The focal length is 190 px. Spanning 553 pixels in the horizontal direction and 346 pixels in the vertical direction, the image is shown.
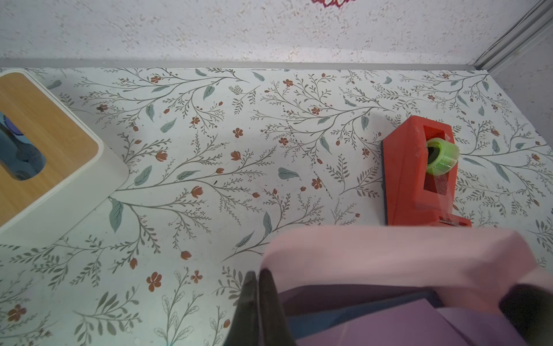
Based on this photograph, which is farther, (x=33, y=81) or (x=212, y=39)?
(x=212, y=39)

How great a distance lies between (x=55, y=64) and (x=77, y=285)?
0.36 m

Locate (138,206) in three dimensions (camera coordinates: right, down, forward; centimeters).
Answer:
(-15.4, 4.1, 24.2)

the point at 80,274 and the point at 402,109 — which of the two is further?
the point at 402,109

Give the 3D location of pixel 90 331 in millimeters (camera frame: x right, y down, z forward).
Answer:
(-169, 147, 189)

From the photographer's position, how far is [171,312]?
0.20 m

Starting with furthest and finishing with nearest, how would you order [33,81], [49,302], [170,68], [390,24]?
[390,24] → [170,68] → [33,81] → [49,302]

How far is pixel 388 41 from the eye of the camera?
1.340 ft

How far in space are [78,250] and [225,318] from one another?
0.18 m

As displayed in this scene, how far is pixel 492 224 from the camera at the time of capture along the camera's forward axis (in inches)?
10.96

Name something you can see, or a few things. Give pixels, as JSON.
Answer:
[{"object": "gift box", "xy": [344, 311]}]

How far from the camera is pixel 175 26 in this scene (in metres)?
0.34

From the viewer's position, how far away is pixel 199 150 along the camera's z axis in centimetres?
28.2

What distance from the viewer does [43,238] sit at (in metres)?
0.20

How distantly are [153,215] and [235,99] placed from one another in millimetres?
207

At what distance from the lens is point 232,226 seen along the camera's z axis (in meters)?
0.24

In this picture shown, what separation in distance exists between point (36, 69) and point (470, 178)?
2.365ft

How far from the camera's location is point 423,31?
0.40 m
